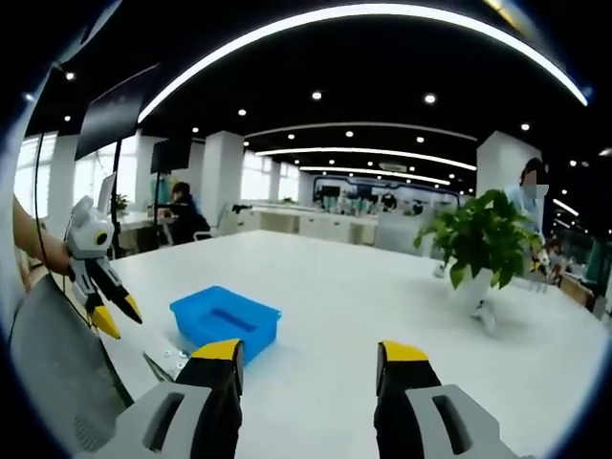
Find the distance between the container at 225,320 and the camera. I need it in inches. 13.7 in
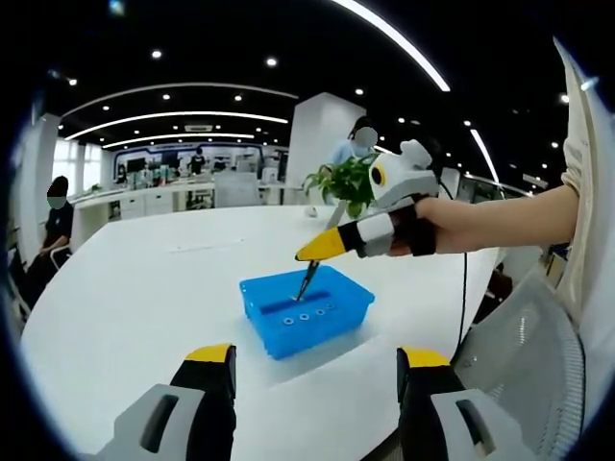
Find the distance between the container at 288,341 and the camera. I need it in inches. 8.5 in
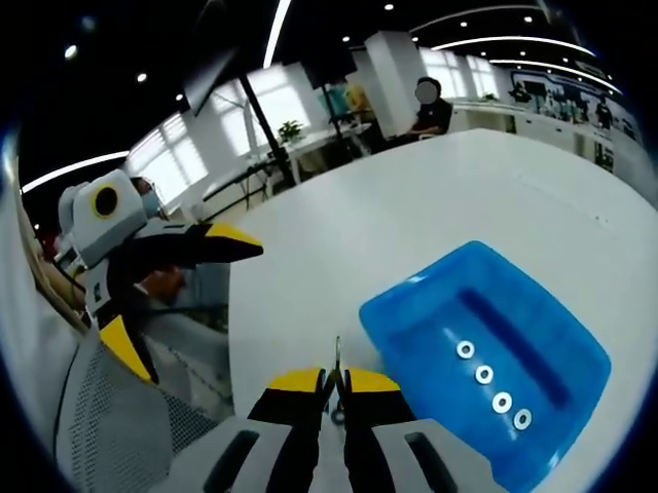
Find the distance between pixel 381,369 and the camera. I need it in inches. 6.2 in
